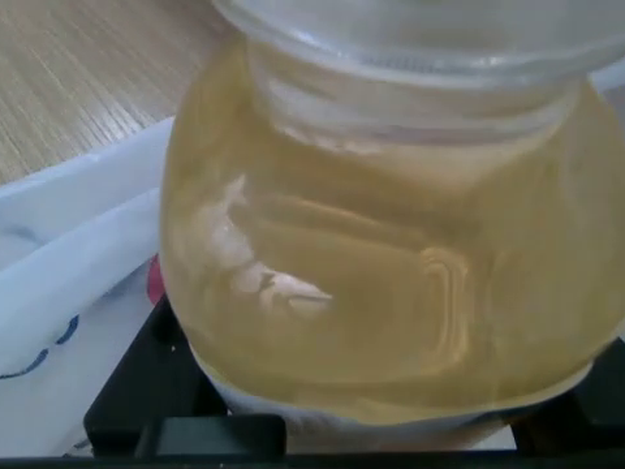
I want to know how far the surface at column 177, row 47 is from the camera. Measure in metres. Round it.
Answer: I'd estimate 0.29m.
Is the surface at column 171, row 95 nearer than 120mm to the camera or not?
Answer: no
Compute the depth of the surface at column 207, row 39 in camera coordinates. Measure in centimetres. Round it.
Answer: Approximately 30cm.
